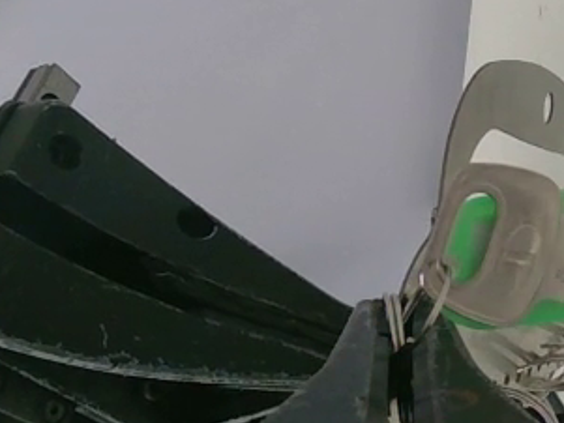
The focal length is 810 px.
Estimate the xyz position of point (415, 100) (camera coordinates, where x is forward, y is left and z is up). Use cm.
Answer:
(81.0, -13.6, 11.3)

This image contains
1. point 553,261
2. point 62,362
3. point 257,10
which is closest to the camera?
point 553,261

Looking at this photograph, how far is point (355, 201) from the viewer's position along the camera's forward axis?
86.5cm

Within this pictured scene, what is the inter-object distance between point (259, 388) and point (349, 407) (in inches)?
4.02

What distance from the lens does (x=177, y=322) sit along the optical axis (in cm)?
18.1

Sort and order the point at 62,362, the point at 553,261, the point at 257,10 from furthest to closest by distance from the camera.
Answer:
the point at 257,10
the point at 62,362
the point at 553,261

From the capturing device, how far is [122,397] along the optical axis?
0.617 feet

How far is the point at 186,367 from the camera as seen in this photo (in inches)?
7.02

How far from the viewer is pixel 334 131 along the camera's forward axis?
820mm

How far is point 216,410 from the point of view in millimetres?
195

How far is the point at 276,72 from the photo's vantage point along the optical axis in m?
0.780

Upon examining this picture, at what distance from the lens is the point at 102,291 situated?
0.176 metres

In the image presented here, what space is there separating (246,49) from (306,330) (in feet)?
1.986

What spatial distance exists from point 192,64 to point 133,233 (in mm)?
606

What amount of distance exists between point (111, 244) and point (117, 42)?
602mm

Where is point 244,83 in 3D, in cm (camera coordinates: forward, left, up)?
(78.4, 3.3, 12.1)

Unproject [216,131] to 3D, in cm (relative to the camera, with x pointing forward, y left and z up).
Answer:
(80.7, 6.0, 7.7)

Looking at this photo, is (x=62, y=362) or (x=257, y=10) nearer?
(x=62, y=362)

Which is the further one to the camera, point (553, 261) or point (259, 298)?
point (259, 298)

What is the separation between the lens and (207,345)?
0.595 feet

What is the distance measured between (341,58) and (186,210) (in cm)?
61.1

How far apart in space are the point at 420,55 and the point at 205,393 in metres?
0.639
